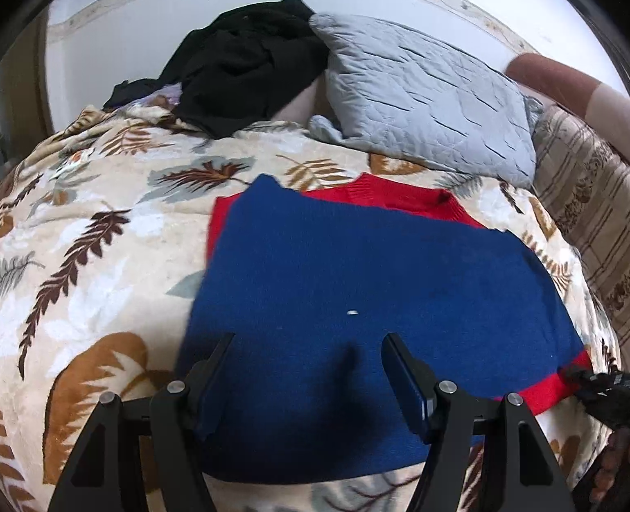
The vector from the red sweater at 397,195 to the grey pillow at 425,113 has a length of 22.1cm.
The range from the camera to the red sweater at 397,195 is 29.5cm.
Going straight from the blue sweater at 352,285 to point 303,227 covers 6.7cm.
